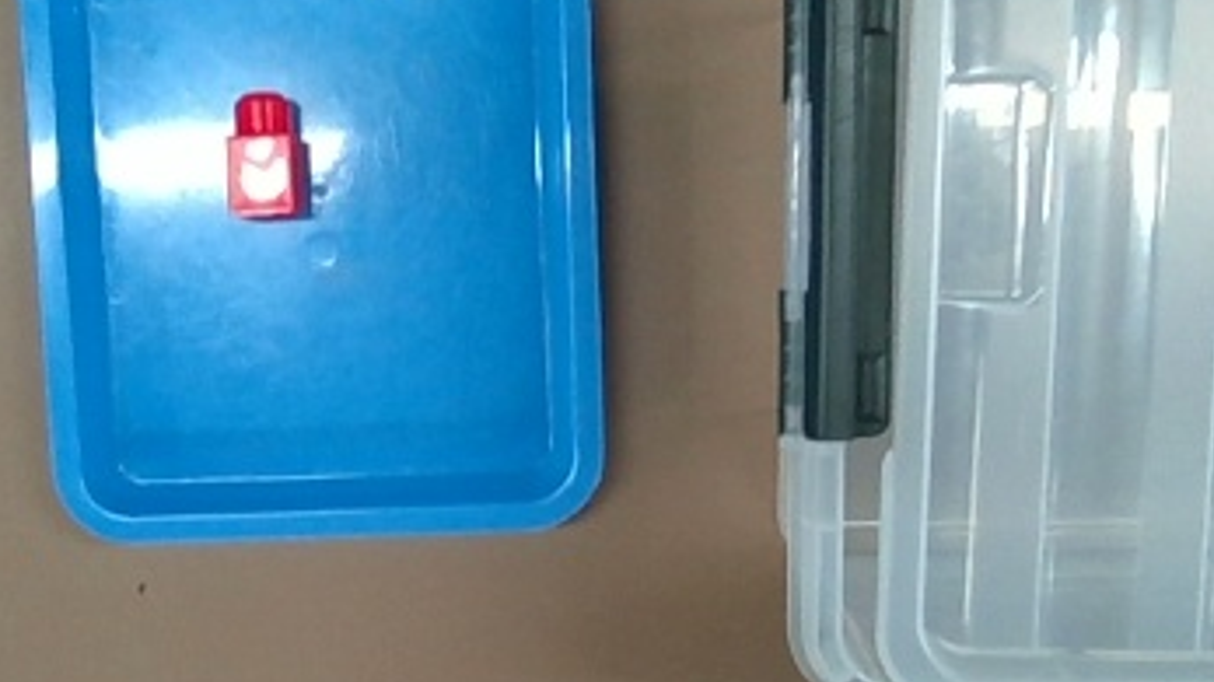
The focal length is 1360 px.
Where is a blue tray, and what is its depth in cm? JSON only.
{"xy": [376, 361], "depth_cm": 66.8}
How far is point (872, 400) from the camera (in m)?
0.491
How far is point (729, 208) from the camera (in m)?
0.656
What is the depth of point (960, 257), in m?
0.499
